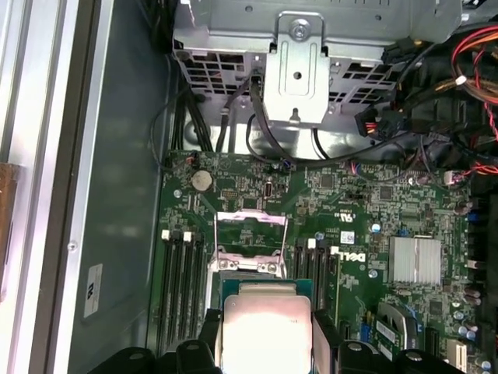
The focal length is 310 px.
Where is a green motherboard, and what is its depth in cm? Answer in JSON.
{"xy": [379, 243], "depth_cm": 29.7}
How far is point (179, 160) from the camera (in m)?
0.308
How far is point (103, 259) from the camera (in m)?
0.199
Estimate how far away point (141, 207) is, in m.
0.261
